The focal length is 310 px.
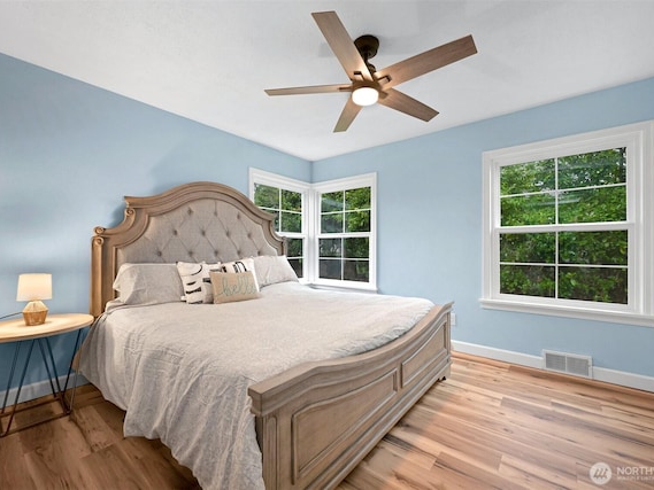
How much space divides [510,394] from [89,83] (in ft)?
13.4

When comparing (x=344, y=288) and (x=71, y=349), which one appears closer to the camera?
(x=71, y=349)

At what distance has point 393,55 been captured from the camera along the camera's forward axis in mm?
2062

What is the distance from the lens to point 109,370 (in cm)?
197

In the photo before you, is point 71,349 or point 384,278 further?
point 384,278

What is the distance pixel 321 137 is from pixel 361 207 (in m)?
1.08

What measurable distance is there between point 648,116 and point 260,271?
3.51 m

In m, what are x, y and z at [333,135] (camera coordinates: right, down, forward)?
(0.08, -1.26, 3.55)

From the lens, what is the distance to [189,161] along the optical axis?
313cm

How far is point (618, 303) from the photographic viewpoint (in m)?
2.53

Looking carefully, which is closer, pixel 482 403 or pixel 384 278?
pixel 482 403

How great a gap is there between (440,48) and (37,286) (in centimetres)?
272

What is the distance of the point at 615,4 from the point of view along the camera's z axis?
5.38 feet

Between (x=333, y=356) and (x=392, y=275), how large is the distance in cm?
249

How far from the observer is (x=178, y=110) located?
2.93 meters

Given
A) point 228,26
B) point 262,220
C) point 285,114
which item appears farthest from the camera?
point 262,220

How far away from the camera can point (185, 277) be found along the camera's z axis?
2508 millimetres

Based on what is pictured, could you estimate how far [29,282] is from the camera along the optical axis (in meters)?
1.94

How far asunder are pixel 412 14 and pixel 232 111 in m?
1.84

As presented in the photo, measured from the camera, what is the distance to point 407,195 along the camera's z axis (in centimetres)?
365

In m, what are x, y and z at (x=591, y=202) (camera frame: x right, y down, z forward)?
(2.28, -0.37, 2.65)

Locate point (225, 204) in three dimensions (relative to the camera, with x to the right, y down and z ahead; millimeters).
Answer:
(-1076, -428, 3276)

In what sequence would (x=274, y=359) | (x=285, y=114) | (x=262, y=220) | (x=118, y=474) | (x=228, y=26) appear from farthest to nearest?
(x=262, y=220) > (x=285, y=114) > (x=228, y=26) > (x=118, y=474) > (x=274, y=359)
